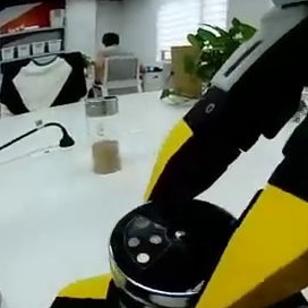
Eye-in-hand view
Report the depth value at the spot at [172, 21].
around 3.56m

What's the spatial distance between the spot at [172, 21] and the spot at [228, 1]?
around 1.25m

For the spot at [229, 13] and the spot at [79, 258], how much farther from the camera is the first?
around 2.34m

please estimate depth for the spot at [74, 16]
around 4.28m

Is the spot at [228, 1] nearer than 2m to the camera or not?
no

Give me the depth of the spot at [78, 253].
around 0.23m

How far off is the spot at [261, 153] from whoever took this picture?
around 0.47m

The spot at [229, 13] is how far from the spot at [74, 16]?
around 3.37m

